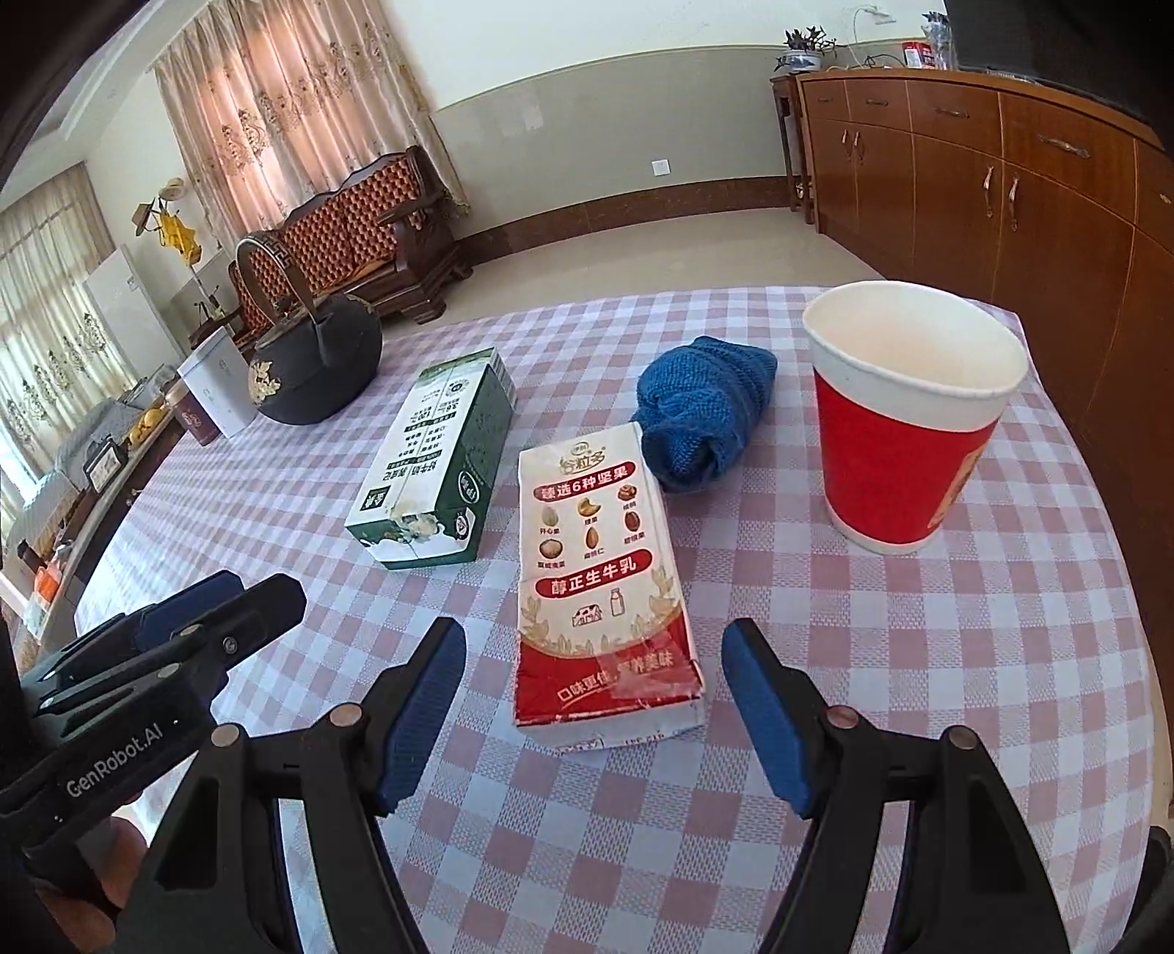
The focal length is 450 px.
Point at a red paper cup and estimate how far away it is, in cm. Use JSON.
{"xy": [882, 398], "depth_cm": 9.7}
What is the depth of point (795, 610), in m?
0.139
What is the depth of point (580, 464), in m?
0.165
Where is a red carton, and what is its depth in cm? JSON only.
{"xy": [609, 671], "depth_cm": 11.3}
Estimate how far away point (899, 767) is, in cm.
5.9
